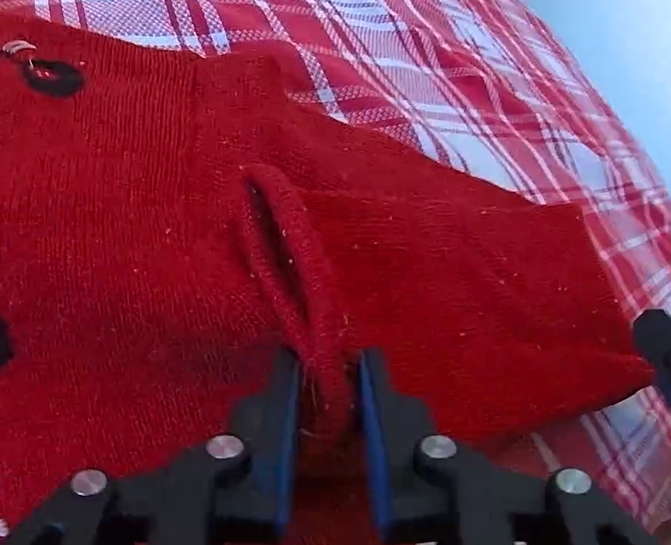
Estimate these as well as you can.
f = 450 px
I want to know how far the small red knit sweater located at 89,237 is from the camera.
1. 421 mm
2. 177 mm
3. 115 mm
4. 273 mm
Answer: 3
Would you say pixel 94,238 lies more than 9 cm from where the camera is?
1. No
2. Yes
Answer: 2
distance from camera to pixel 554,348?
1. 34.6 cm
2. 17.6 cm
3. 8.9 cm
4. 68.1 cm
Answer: 2
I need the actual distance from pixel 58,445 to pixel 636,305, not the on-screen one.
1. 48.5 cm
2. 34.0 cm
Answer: 2
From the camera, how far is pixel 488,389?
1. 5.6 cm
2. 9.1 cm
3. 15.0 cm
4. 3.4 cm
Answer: 3
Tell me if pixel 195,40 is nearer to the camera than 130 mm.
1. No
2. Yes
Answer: 1
